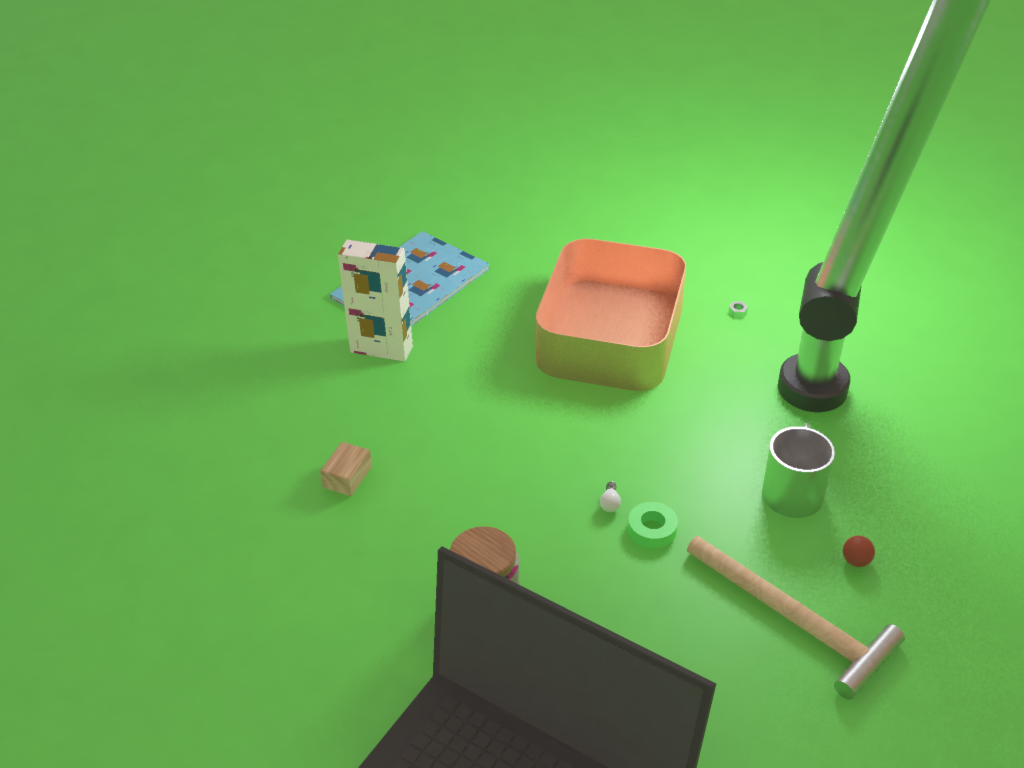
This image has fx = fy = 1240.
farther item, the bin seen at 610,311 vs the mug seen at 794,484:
the bin
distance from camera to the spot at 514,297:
200 cm
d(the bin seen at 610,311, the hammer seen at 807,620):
65 cm
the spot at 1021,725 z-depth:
141 cm
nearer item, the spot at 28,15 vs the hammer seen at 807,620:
the hammer seen at 807,620
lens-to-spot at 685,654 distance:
149 cm
